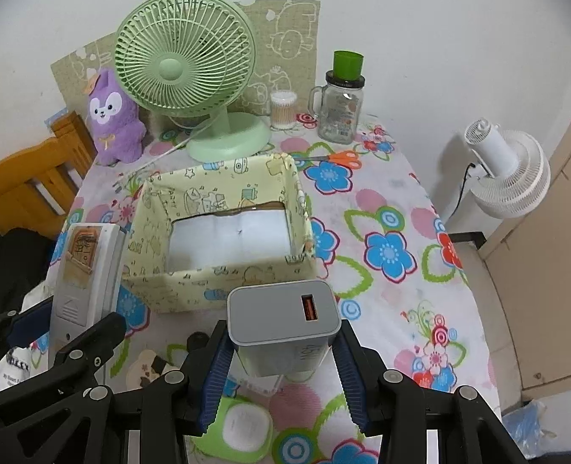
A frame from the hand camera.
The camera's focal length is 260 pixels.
The distance from the camera to pixel 223,212 is 0.387 m.
Pixel 470,223 lies at roughly 1.121 m from the camera.
Pixel 408,110 lies at a distance from pixel 470,223 of about 0.857 m.
The camera depth at pixel 168,400 is 0.057 m.
Out of pixel 358,268 and pixel 451,119, closest to the camera is pixel 358,268.
Pixel 336,457 sits 0.202 m from the camera.
Measured from the camera, pixel 408,110 is 0.607 m away.
The real-world distance between pixel 358,268 and pixel 336,457 is approximately 0.244 m.
